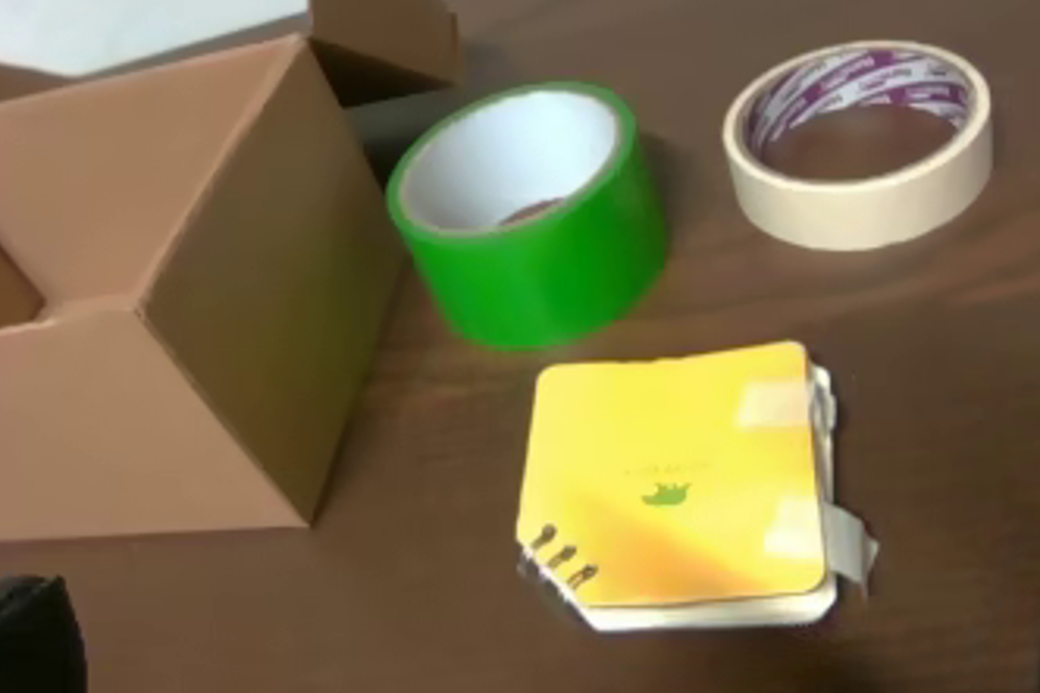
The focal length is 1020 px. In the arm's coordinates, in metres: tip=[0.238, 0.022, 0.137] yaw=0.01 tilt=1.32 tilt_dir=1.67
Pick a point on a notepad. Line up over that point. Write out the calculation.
Notepad: at (684, 531)
Going straight down, the gripper lands: below the picture
Gap right in the picture: about -0.010 m
Gap up in the picture: about 0.107 m
Picture right, in the arm's axes = (cos(yaw), sin(yaw)) = (cos(0.01), sin(0.01)) = (1.000, 0.010)
Picture up, in the arm's axes = (-sin(yaw), cos(yaw)) = (-0.010, 1.000)
Move = gap right * picture right + gap up * picture up = -0.010 * (1.000, 0.010) + 0.107 * (-0.010, 1.000) = (-0.011, 0.107) m
Target = tip + move = (0.238, 0.022) + (-0.011, 0.107) = (0.227, 0.129) m
Length of the move = sqrt((-0.011)^2 + 0.107^2) = 0.108 m
Lined up before the move (within 0.02 m)? 0.108 >= 0.02, so no
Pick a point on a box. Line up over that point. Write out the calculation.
Box: at (39, 346)
Going straight down, the gripper lands: below the picture
Gap right in the picture: about -0.159 m
Gap up in the picture: about 0.140 m
Picture right, in the arm's axes = (cos(yaw), sin(yaw)) = (cos(0.01), sin(0.01)) = (1.000, 0.010)
Picture up, in the arm's axes = (-sin(yaw), cos(yaw)) = (-0.010, 1.000)
Move = gap right * picture right + gap up * picture up = -0.159 * (1.000, 0.010) + 0.140 * (-0.010, 1.000) = (-0.160, 0.138) m
Target = tip + move = (0.238, 0.022) + (-0.160, 0.138) = (0.078, 0.160) m
Length of the move = sqrt((-0.160)^2 + 0.138^2) = 0.211 m
Lined up before the move (within 0.02 m)? 0.211 >= 0.02, so no
